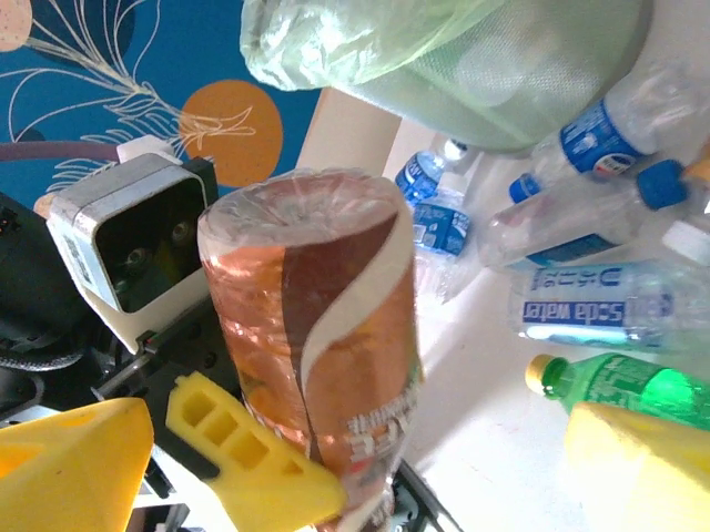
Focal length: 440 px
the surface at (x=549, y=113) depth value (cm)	38.0
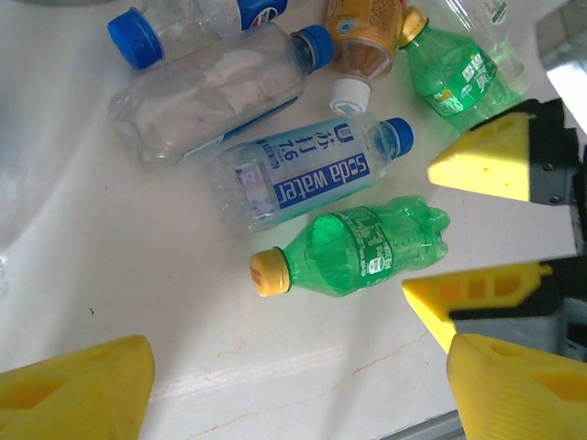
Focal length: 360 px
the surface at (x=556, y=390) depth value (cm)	7.0
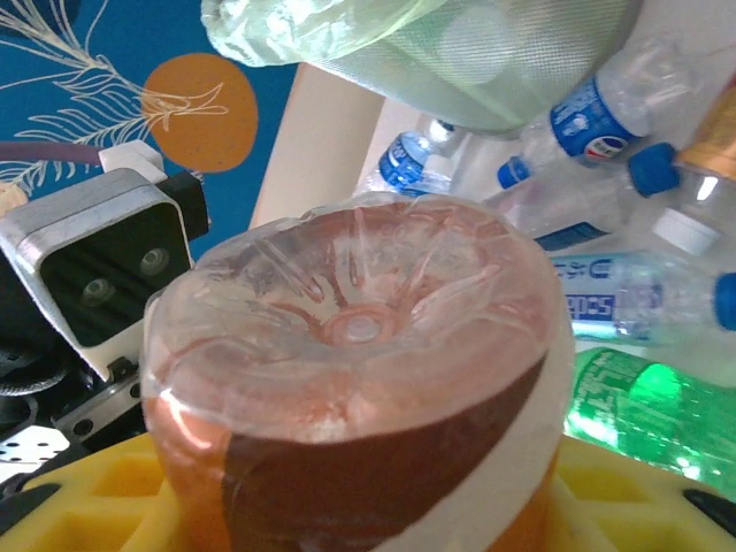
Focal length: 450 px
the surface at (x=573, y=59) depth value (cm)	35.0
